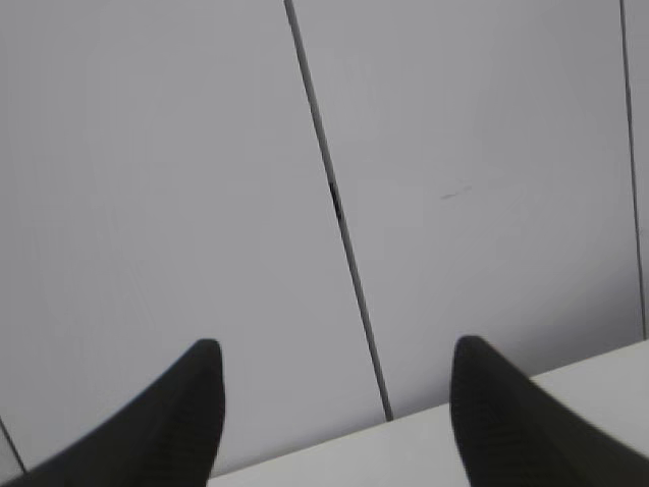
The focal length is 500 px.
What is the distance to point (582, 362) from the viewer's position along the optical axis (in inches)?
21.88

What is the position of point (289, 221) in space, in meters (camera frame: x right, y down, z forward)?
(-0.034, -0.022, 0.492)

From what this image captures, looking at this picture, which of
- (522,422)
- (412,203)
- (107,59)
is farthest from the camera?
(412,203)

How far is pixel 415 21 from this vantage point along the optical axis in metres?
0.45

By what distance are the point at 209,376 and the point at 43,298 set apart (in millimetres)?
443

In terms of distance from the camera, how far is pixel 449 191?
0.51 meters

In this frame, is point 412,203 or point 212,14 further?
point 412,203

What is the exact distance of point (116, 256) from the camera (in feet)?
1.56

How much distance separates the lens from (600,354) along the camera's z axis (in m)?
0.60

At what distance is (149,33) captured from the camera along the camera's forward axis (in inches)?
16.57

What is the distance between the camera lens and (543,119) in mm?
503

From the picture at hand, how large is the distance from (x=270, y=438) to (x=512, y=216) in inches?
14.06

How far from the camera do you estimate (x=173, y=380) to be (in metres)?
0.10

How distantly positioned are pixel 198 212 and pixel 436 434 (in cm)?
32.4

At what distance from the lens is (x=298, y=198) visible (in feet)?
1.59

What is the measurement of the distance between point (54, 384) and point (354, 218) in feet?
1.11

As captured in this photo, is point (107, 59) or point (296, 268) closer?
point (107, 59)

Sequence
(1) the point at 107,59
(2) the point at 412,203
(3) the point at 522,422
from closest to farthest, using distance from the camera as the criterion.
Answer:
(3) the point at 522,422, (1) the point at 107,59, (2) the point at 412,203

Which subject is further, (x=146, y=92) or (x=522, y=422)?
(x=146, y=92)

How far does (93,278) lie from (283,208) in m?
0.19

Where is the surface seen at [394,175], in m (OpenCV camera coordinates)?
(0.070, -0.067, 0.495)

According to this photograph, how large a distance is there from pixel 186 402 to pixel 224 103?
0.39 meters

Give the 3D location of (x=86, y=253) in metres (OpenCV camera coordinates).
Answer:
(-0.222, 0.009, 0.470)
